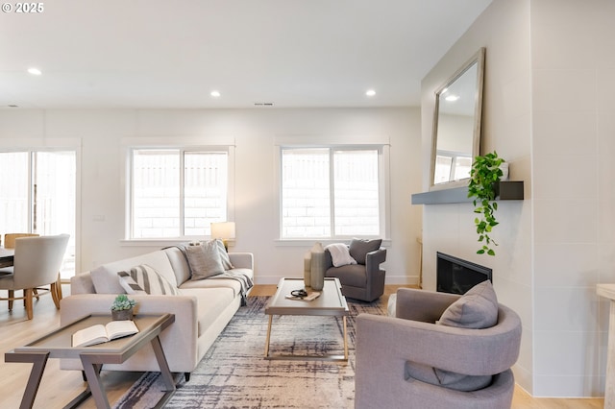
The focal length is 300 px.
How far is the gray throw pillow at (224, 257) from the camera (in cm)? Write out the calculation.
Edge pixels: (217, 239), (229, 270)
Real size ≈ 41.0 cm
Size in pixels = √((229 - 217)² + (270 - 239)²) = 33 px
Depth = focal length × real size / size in pixels = 300 × 41.0 / 33 = 372.7 cm
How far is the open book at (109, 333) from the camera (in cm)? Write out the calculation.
Edge pixels: (72, 341), (136, 324)
Real size ≈ 36.2 cm
Size in pixels = √((136 - 72)² + (341 - 324)²) = 66 px
Depth = focal length × real size / size in pixels = 300 × 36.2 / 66 = 164.5 cm
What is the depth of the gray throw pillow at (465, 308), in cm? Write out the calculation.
Edge pixels: (437, 321), (497, 321)
Real size ≈ 26.1 cm
Size in pixels = 497 - 437 = 60 px
Depth = focal length × real size / size in pixels = 300 × 26.1 / 60 = 130.5 cm
